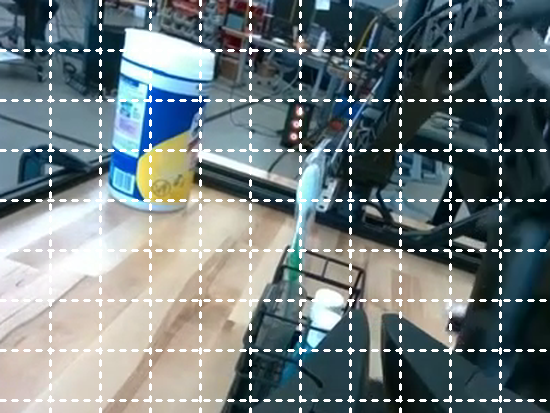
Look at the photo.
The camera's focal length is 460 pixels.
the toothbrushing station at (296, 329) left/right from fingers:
0.039 m left
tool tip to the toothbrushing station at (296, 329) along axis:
0.208 m
